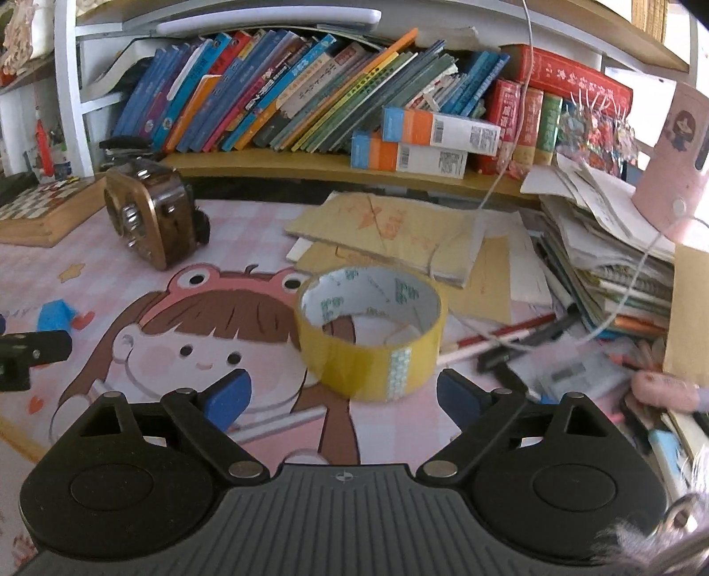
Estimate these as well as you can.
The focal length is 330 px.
(1) How far away from the viewer does the yellow tape roll at (370, 330) sit in inches? Roughly is fine. Reply in plain English.
Solution: The depth of the yellow tape roll at (370, 330) is 9 inches.
(2) Could you figure out which of the point at (366, 18) and the point at (240, 106) is farther away? Reply in plain English.
Solution: In this photo, of the point at (366, 18) and the point at (240, 106), the more distant one is the point at (240, 106).
(3) Which of these two is further from the camera: the point at (137, 329), the point at (397, 63)? Reply in plain English.
Solution: Of the point at (137, 329) and the point at (397, 63), the camera is farther from the point at (397, 63).
(4) Of the point at (358, 253) and the point at (215, 199), which sits deeper in the scene? Reply in plain English.
Solution: Of the pair the point at (358, 253) and the point at (215, 199), the one farther out is the point at (215, 199).
(5) Estimate depth: the point at (155, 358). Answer in inches. Roughly is fine. Reply in plain English.
Solution: Along the camera's viewing axis, the point at (155, 358) is 8 inches out.
(6) Quick check: how far is the yellow tape roll at (370, 330) from the point at (155, 358) in inches? Roughly is fine. Reply in plain English.
Solution: The yellow tape roll at (370, 330) and the point at (155, 358) sit about 6 inches from each other.
(7) Work out how far the point at (358, 253) is from the point at (397, 63). Answer in inches. Roughly is fine. Reply in plain English.
Solution: The estimated distance from the point at (397, 63) to the point at (358, 253) is 11 inches.
